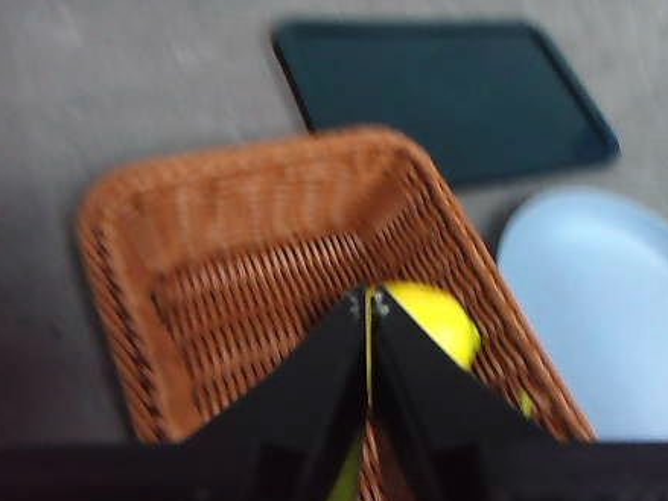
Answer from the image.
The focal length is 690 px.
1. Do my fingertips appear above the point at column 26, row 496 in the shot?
Yes
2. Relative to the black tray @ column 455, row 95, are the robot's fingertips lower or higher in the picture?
Lower
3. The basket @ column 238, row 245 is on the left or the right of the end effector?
Left
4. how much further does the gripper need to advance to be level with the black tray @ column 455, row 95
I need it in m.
0.413 m
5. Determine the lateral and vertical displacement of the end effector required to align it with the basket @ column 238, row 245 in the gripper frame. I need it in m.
Left 0.073 m, down 0.103 m
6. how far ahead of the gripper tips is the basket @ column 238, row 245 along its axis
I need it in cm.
23.1 cm
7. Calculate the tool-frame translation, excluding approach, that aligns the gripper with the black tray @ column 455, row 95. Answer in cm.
Right 6.8 cm, down 6.3 cm
